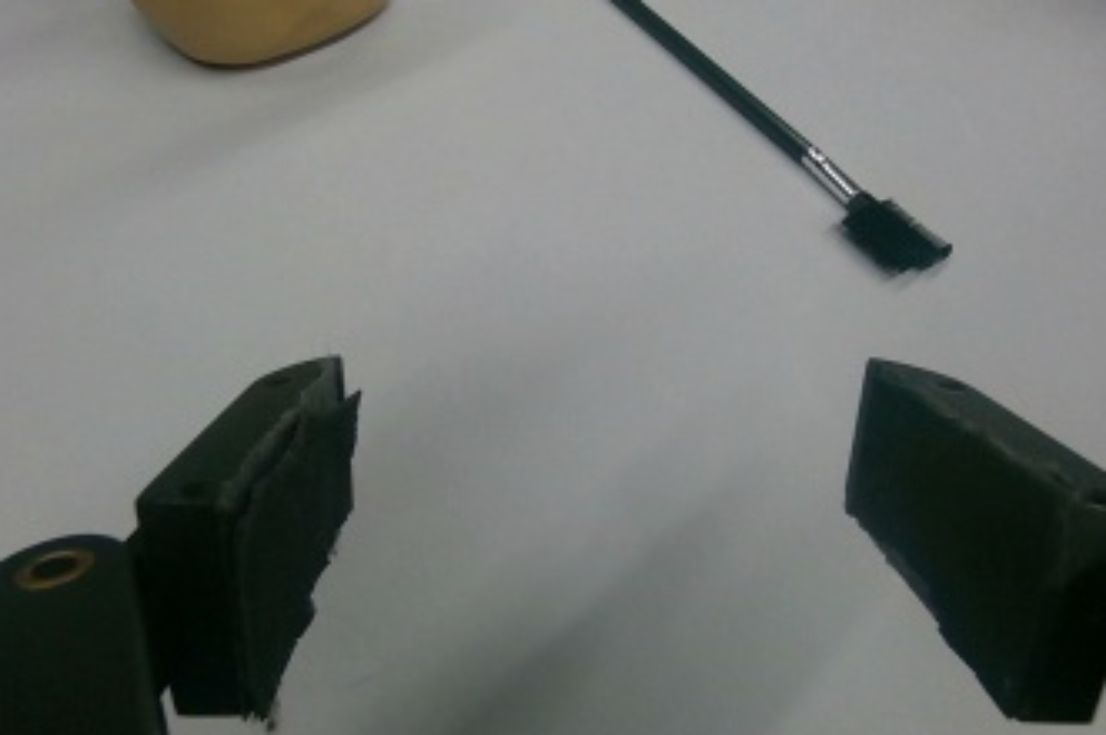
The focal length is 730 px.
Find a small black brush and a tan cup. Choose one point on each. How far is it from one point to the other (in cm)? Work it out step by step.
Small black brush: pixel (883, 232), depth ≈ 20.4 cm
Tan cup: pixel (238, 11), depth ≈ 20.9 cm
Difference across the image ≈ 19.6 cm
Depth difference = 20.9 − 20.4 = 0.5 cm
Distance = √(difference across the image² + depth difference²) = √(19.6² + 0.5²) = 19.6 cm
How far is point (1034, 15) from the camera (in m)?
0.283
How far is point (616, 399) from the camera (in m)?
0.170
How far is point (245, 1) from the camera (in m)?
0.208
